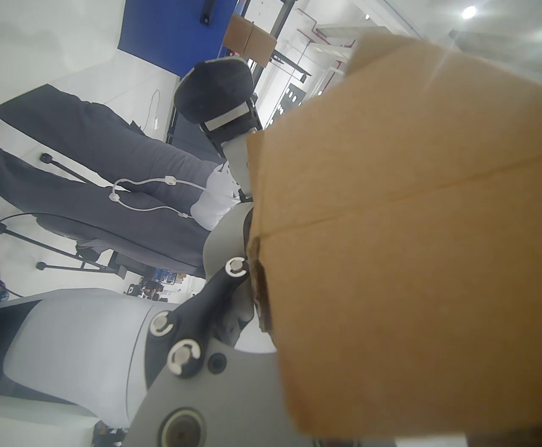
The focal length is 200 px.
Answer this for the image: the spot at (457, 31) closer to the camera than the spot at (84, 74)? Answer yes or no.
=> No
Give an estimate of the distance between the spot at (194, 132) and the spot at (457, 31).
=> About 6526 mm
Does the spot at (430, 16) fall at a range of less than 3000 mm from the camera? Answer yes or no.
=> No
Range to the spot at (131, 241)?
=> About 630 mm
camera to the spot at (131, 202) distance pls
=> About 638 mm
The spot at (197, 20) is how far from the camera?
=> About 447 mm
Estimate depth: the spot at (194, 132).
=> About 3710 mm
